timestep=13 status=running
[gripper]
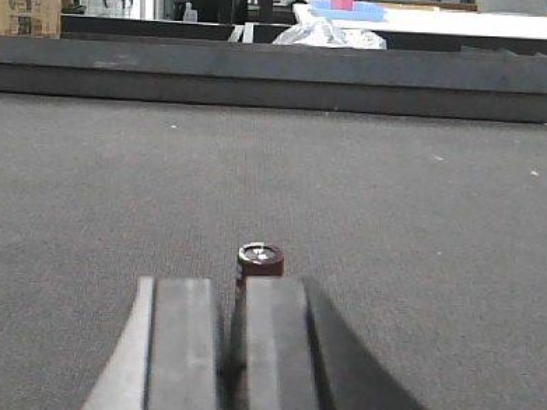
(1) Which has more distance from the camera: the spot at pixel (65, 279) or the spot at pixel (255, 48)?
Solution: spot at pixel (255, 48)
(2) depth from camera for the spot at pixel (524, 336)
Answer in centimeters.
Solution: 44.0
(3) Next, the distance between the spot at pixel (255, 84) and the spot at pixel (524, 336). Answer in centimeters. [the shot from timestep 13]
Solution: 52.6
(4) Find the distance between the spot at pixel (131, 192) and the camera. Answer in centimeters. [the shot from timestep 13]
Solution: 60.0
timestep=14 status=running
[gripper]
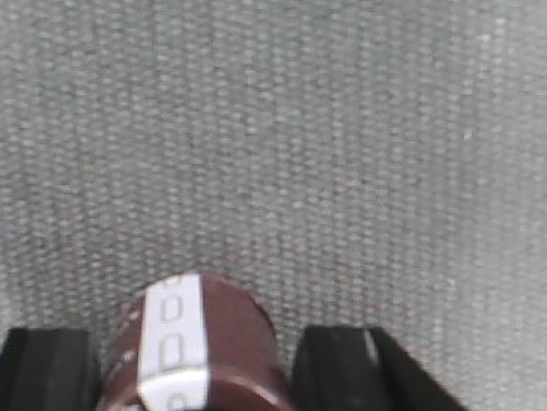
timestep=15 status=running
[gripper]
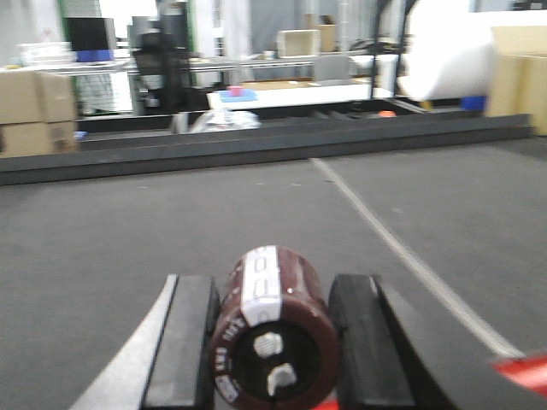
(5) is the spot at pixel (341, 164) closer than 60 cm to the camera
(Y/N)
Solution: N
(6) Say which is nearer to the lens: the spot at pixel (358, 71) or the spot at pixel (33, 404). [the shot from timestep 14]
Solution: spot at pixel (33, 404)
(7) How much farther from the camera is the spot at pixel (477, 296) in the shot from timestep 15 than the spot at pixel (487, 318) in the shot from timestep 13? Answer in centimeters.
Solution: 17.8
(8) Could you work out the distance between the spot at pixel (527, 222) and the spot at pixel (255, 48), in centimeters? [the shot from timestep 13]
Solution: 42.3
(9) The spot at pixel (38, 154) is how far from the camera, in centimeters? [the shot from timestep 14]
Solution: 12.6
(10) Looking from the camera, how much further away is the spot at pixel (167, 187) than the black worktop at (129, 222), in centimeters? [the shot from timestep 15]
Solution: 18.6
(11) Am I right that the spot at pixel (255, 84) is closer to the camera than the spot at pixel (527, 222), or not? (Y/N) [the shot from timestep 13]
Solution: N
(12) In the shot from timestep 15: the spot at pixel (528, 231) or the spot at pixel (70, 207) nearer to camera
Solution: spot at pixel (528, 231)
